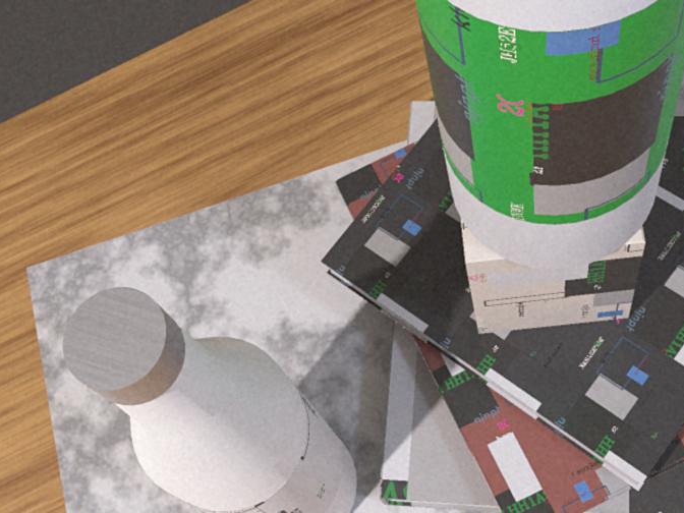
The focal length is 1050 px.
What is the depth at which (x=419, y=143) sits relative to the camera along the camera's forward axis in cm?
50.3

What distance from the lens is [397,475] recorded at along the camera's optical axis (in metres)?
0.476

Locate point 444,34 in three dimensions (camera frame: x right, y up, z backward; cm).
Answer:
(2.6, 5.6, -26.6)

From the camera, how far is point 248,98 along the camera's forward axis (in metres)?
0.589

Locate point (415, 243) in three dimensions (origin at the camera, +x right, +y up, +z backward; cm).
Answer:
(3.4, 0.6, -48.3)

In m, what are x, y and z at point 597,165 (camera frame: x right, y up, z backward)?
(0.074, 0.026, -0.304)

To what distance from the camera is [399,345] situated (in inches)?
19.63

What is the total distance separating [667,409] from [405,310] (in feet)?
0.392

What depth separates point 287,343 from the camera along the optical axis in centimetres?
53.0

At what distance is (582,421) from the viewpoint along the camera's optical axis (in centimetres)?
44.0

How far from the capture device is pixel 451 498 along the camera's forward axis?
46.8cm

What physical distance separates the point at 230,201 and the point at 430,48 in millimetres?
292

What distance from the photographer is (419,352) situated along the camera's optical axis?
19.51 inches

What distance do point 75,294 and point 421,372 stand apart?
195 mm

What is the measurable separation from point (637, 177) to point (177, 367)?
6.00 inches

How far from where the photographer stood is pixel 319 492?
43.0 cm
